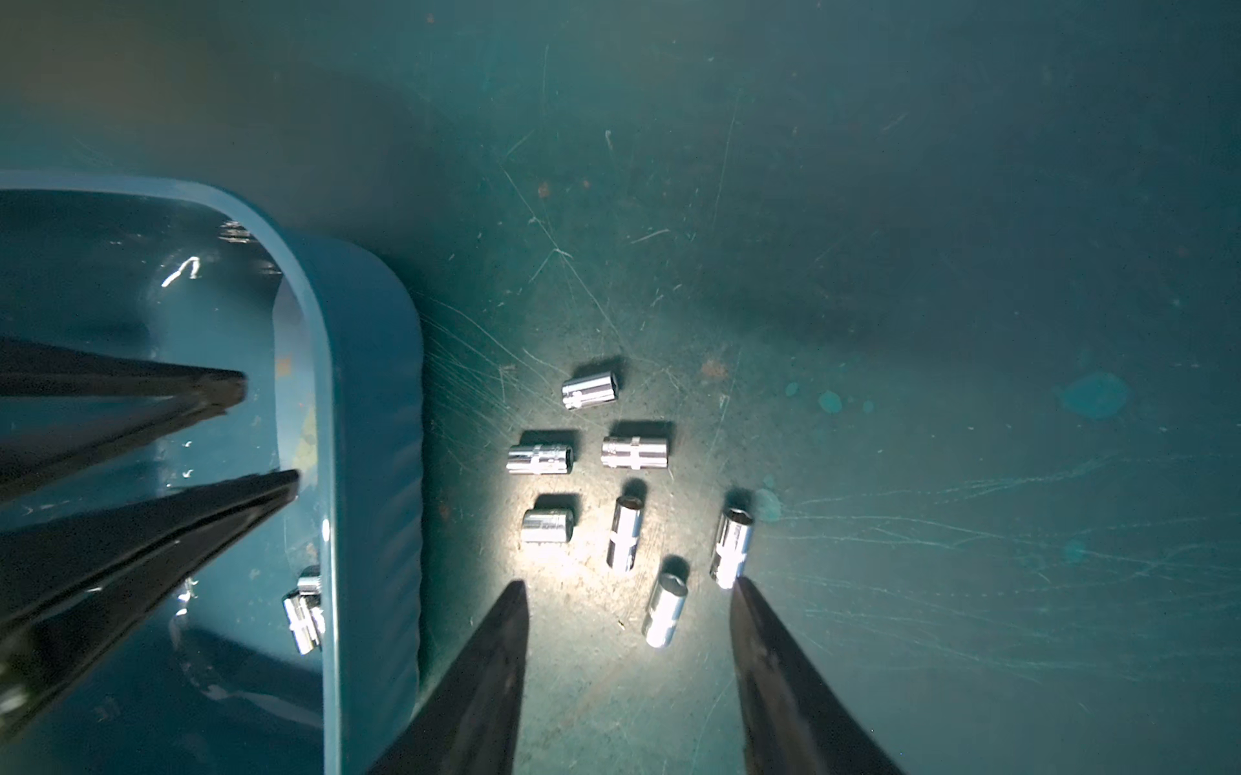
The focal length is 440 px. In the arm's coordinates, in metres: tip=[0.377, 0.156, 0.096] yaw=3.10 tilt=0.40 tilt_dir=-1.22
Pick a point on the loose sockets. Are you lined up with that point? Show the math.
Loose sockets: at (635, 453)
Going straight down, the gripper lands at: (654, 484)
Gap right in the image ~ -0.007 m
Gap up in the image ~ 0.015 m
Image right, in the arm's axes = (cos(yaw), sin(yaw)) = (cos(3.10), sin(3.10)) = (-0.999, 0.042)
Image up, in the arm's axes = (-sin(yaw), cos(yaw)) = (-0.042, -0.999)
Move = gap right * image right + gap up * image up = -0.007 * (-0.999, 0.042) + 0.015 * (-0.042, -0.999) = (0.006, -0.015) m
Goal = tip + move = (0.377, 0.156) + (0.006, -0.015) = (0.383, 0.141) m
Length of the move = sqrt(0.006**2 + (-0.015)**2) = 0.016 m
Lined up (within 0.02 m)? 0.016 < 0.02, so yes
